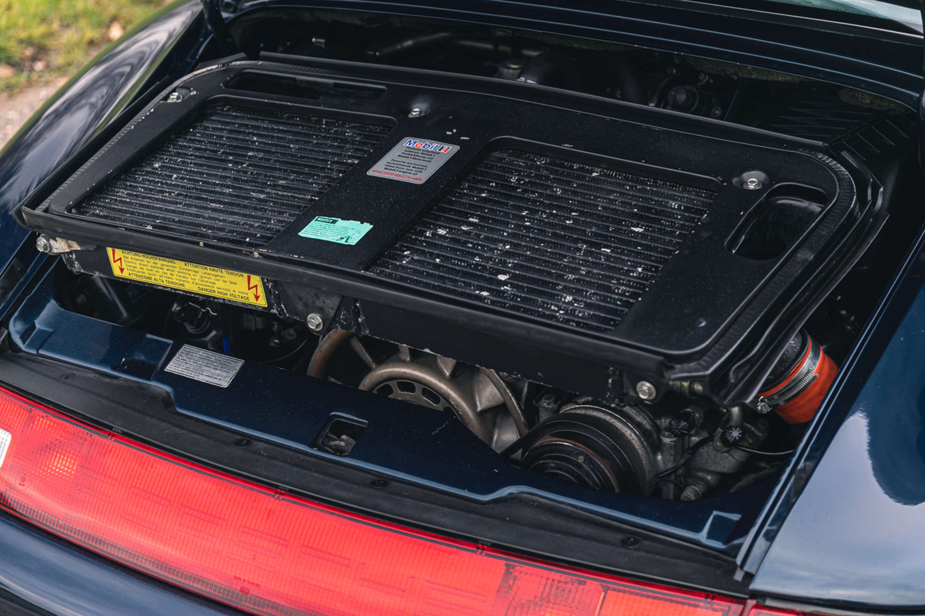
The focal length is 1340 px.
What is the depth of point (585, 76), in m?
1.680
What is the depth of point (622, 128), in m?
1.420
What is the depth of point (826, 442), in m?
1.181
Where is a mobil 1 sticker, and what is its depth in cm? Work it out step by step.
Location: (412, 160)
Edges: (366, 173), (459, 147)
Span in pixels = sqrt((459 - 366)^2 + (173 - 147)^2) = 97 px
Real span: about 10.1 cm
Depth = focal length * real span / span in pixels = 1340 * 10.1 / 97 = 139.5 cm
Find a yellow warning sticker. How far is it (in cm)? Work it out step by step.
Location: (188, 276)
Edges: (106, 253), (265, 296)
Span in pixels = sqrt((265 - 106)^2 + (296 - 253)^2) = 165 px
Real span: about 16.8 cm
Depth = focal length * real span / span in pixels = 1340 * 16.8 / 165 = 136.4 cm
